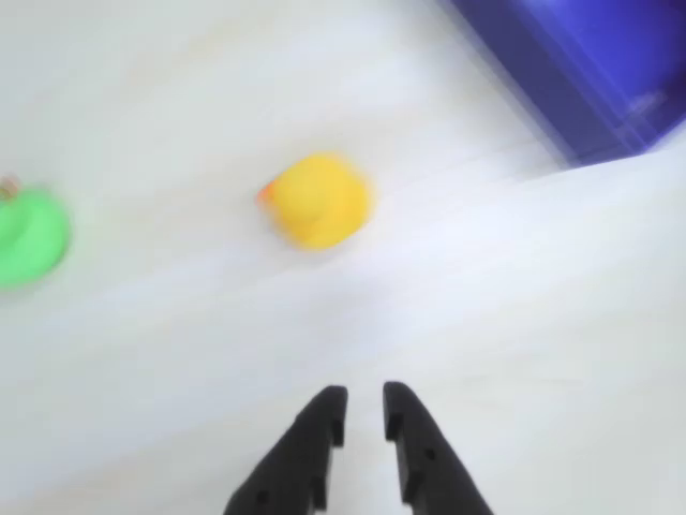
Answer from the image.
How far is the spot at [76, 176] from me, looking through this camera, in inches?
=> 10.6
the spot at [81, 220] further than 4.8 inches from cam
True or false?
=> true
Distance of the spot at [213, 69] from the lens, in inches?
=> 11.3
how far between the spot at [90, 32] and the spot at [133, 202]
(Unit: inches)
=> 6.1
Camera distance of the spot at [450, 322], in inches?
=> 9.6
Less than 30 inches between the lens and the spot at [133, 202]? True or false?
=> true
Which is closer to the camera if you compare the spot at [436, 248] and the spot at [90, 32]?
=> spot at [436, 248]
